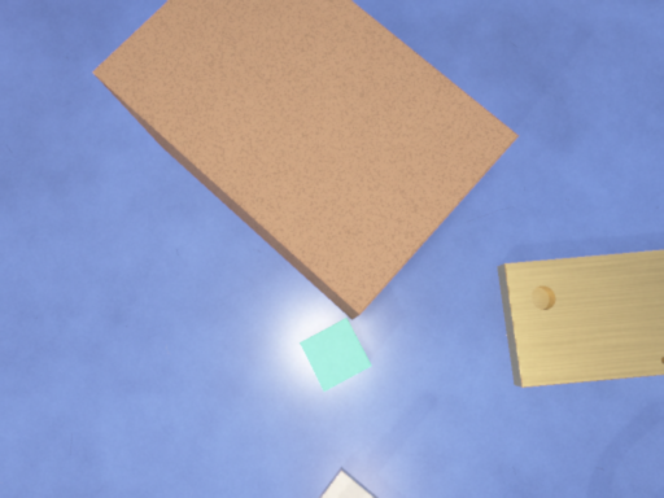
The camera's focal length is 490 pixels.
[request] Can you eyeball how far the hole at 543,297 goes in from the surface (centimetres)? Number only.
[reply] 0.9
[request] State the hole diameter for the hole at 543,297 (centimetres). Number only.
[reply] 1.4
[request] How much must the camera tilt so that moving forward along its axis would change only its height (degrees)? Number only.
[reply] 10
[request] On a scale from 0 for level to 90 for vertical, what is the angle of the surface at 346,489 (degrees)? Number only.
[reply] 0
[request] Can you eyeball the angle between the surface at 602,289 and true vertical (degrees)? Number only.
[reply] 90
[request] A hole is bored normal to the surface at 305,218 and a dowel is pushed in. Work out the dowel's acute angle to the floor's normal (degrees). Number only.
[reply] 0
